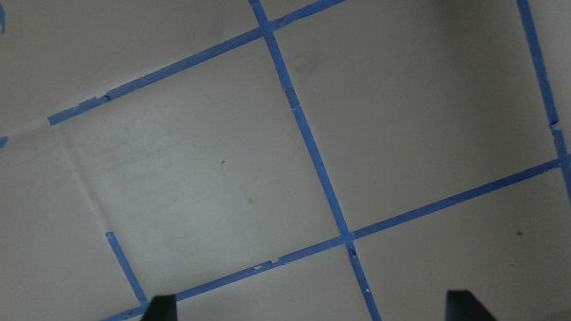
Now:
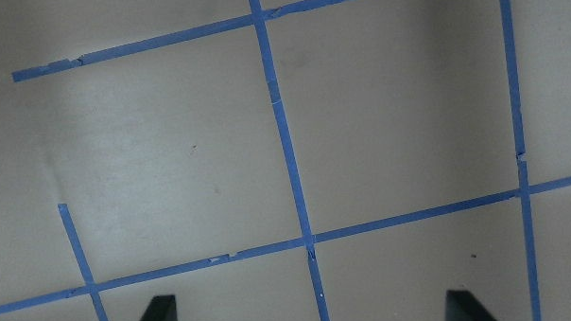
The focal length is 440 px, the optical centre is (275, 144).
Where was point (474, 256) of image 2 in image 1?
[520, 233]
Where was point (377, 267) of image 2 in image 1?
[421, 257]
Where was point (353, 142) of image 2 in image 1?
[377, 136]
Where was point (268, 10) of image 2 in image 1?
[274, 21]
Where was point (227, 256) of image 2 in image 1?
[269, 262]
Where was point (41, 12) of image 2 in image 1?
[64, 57]
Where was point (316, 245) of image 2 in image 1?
[355, 242]
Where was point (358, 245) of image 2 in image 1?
[398, 237]
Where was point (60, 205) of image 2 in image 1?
[107, 234]
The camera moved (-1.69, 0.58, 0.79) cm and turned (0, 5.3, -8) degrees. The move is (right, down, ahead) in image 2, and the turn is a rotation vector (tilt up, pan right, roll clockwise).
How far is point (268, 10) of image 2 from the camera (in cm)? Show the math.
In image 1: (274, 21)
Lens distortion: small
Corrected for the turn = (274, 21) rotated by (0, -5.3, 8) degrees = (251, 19)
Disparity in x = 251 - 268 = -17 px
Pixels from centre = 251 - 275 = -24 px
Depth = (focal length * move right - pixels from centre * move ahead) / disparity = (440 * (-1.69) - (-24) * 0.79) / (-17) = (-743.6 - (-18.96)) / (-17) = -724.64 / (-17) = 42.6 cm
